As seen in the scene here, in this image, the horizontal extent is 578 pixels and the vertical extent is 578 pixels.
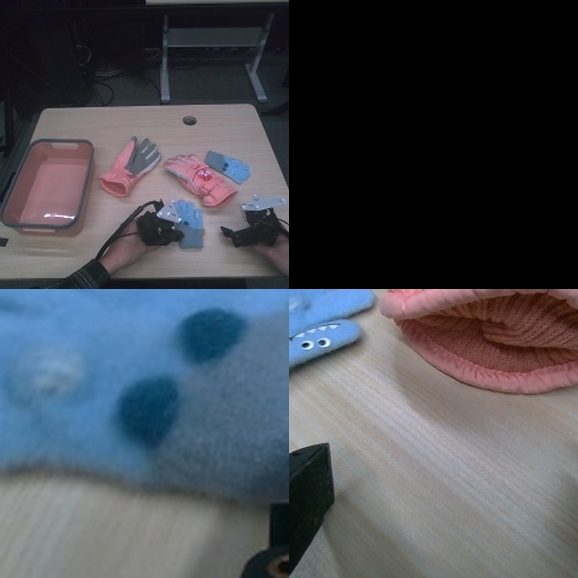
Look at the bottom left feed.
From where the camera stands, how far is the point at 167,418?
0.405 feet

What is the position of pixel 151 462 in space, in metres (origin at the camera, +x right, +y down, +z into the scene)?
(0.002, 0.006, 0.121)

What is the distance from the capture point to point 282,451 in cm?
10.5

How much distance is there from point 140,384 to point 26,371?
2.3 cm

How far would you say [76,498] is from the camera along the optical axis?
0.398 feet

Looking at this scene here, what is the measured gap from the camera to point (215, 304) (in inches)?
5.24

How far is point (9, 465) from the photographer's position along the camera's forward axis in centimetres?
12.6

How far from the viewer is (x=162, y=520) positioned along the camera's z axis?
118 millimetres

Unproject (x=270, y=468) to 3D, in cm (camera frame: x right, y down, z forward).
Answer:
(2.3, 0.6, 10.7)

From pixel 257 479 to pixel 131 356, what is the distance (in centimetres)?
3.8

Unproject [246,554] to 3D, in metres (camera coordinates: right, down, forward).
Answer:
(0.019, 0.023, 0.113)

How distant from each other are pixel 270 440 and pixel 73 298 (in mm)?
57

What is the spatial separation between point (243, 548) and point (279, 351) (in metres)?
0.042

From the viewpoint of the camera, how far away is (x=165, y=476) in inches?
4.74

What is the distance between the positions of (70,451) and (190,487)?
2.4 centimetres

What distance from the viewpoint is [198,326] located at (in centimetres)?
13.1

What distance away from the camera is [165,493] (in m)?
0.120
